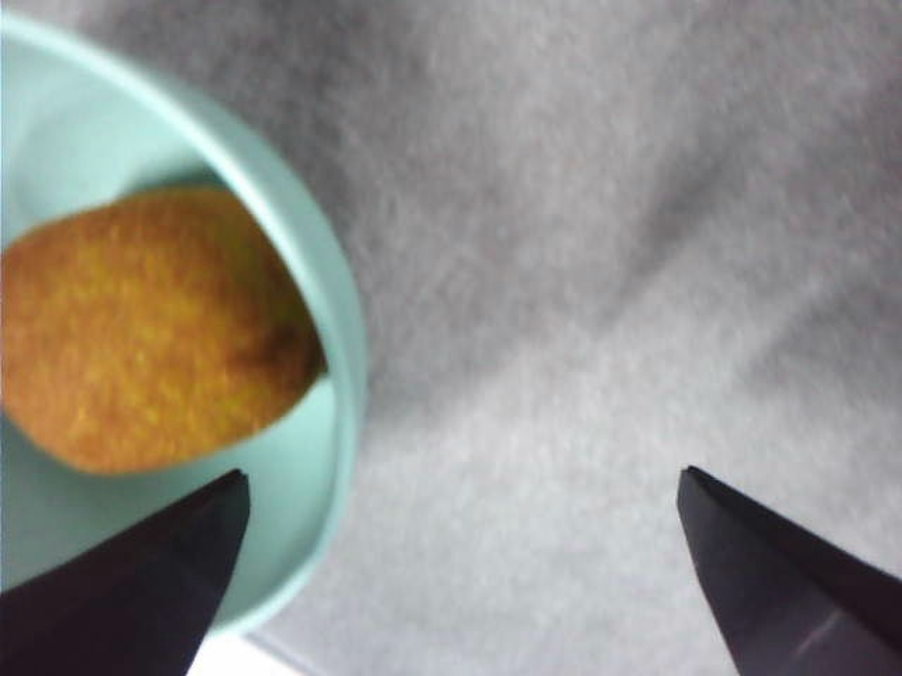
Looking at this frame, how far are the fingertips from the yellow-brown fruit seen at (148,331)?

approximately 2.6 inches

